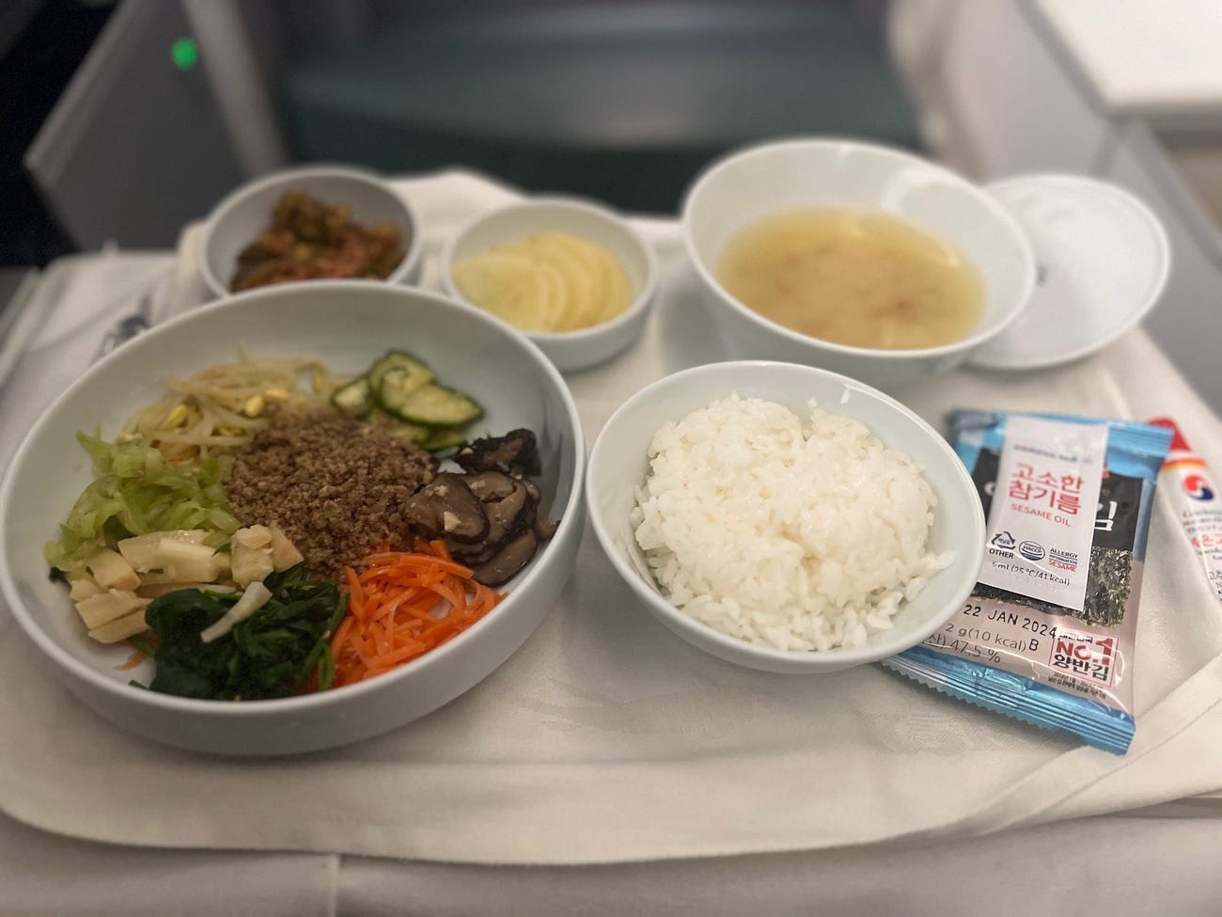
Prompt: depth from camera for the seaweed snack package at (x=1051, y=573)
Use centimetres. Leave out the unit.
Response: 31.5

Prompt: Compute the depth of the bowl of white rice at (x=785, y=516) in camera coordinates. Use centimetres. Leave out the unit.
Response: 29.7

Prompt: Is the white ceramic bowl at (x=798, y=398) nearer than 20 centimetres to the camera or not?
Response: no

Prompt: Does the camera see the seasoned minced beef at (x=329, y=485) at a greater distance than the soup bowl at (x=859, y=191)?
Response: no

